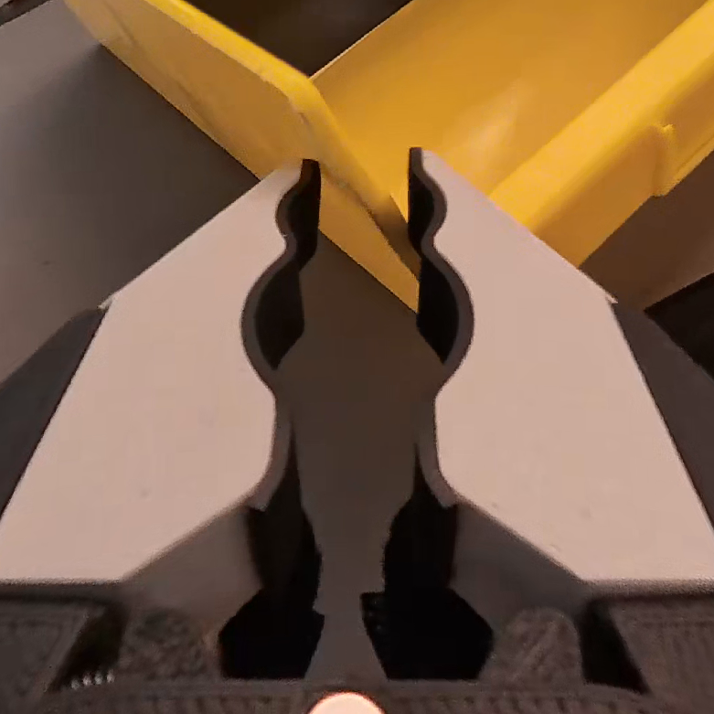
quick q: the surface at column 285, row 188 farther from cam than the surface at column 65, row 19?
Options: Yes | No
No
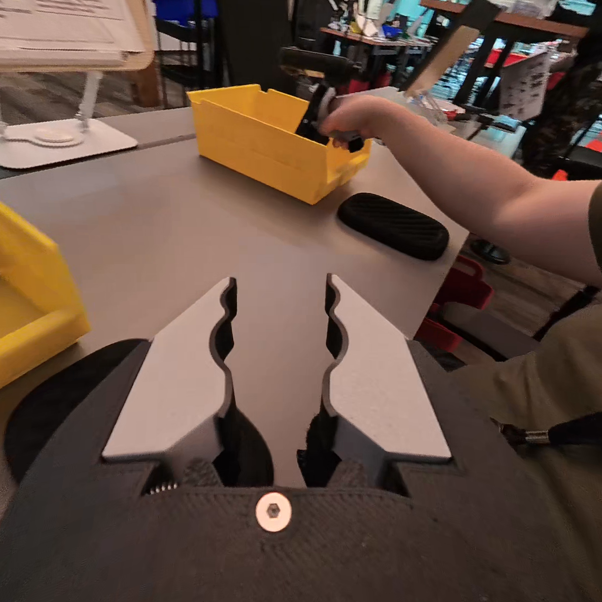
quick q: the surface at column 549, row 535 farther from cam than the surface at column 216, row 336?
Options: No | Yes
No
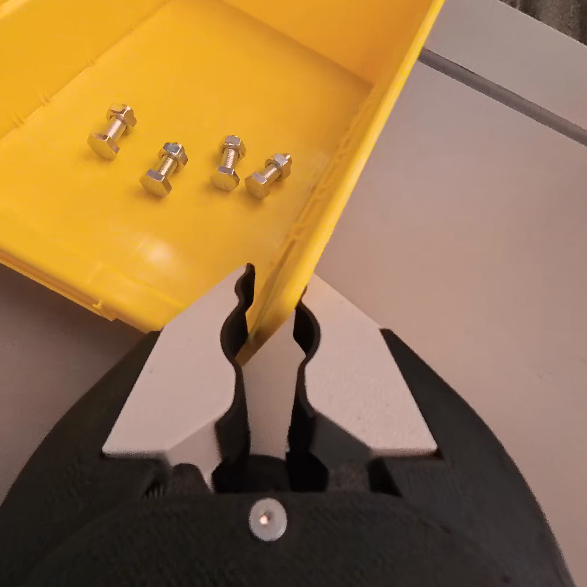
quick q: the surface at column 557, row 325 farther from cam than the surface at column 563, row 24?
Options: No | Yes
No
